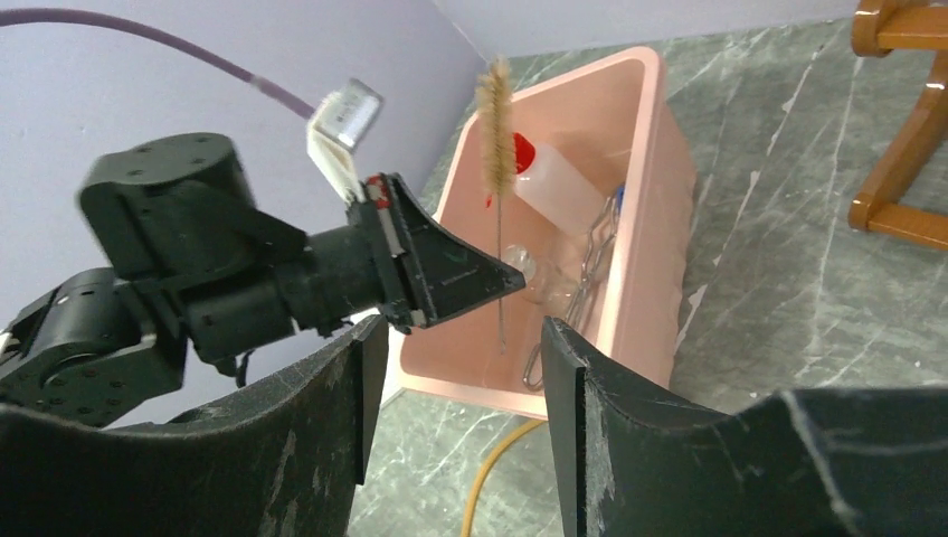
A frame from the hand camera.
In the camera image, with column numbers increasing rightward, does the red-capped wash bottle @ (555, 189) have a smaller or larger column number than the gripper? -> Larger.
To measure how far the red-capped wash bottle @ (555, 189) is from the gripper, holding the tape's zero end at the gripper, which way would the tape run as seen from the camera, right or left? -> Right.
